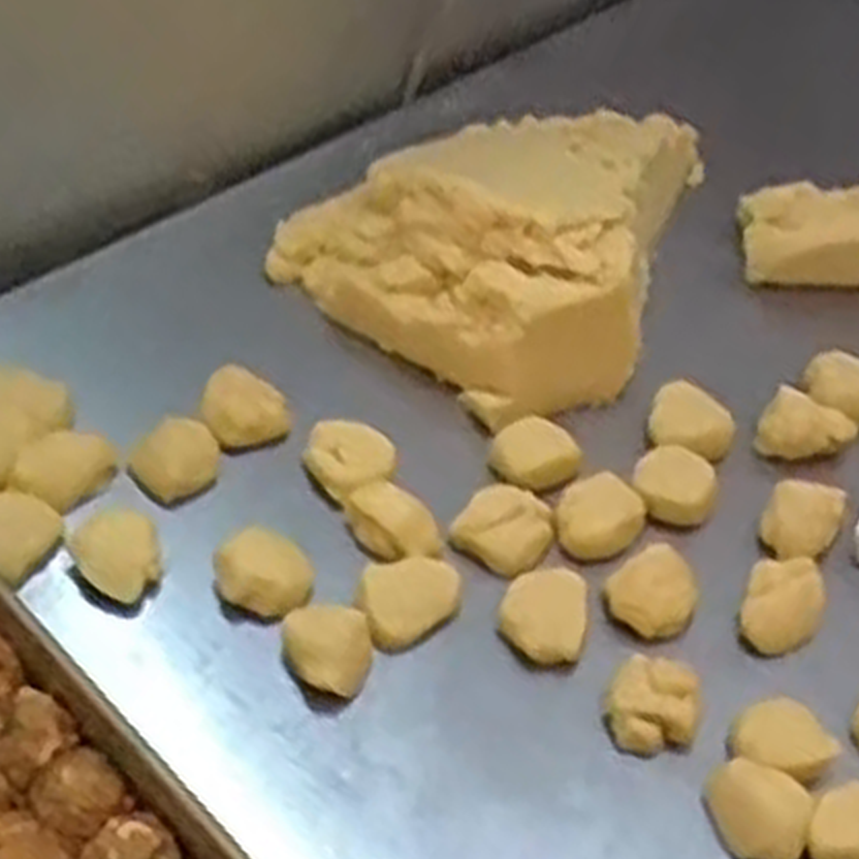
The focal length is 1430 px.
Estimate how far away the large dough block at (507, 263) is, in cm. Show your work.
Endpoints: (263, 260), (651, 260)
True size ≈ 23.8 cm
Size in pixels = 651 − 263 = 388 px
Distance = focal length × true size / size in pixels = 1430 × 23.8 / 388 = 87.7 cm
